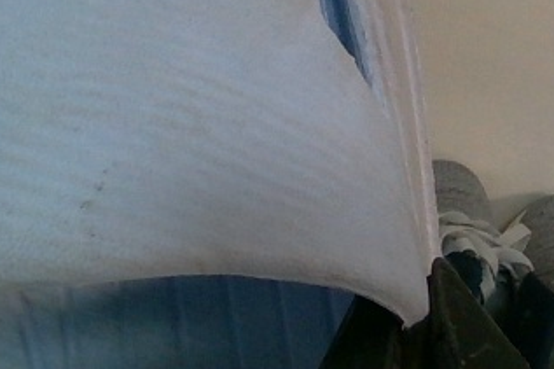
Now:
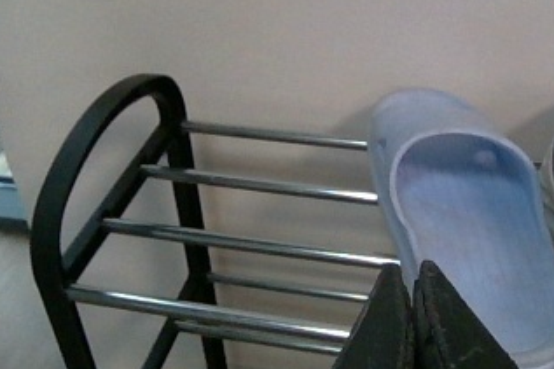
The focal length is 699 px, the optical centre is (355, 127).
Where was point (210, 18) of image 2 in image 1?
out of view
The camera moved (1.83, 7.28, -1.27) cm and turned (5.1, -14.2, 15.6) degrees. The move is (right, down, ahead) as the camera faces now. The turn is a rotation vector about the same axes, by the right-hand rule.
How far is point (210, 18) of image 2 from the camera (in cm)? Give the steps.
In image 1: out of view, so can't triangulate
Depth by eye ≈ 52.8 cm
